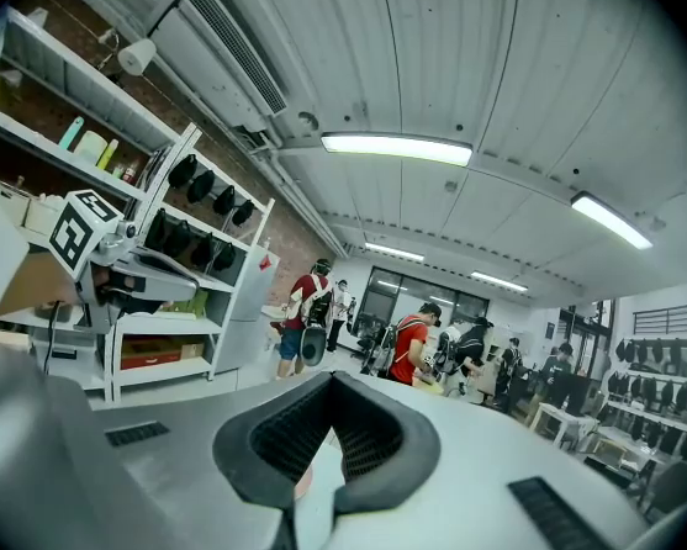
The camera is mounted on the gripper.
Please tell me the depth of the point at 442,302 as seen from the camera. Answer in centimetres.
It's roughly 467.0 cm from the lens.
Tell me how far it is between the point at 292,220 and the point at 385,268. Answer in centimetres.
They're about 301.7 cm apart.
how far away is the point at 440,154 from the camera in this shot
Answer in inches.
47.4 in.
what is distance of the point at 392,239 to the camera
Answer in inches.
Approximately 162.3 in.
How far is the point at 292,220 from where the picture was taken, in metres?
The depth is 3.319 m.
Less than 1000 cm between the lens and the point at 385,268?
yes
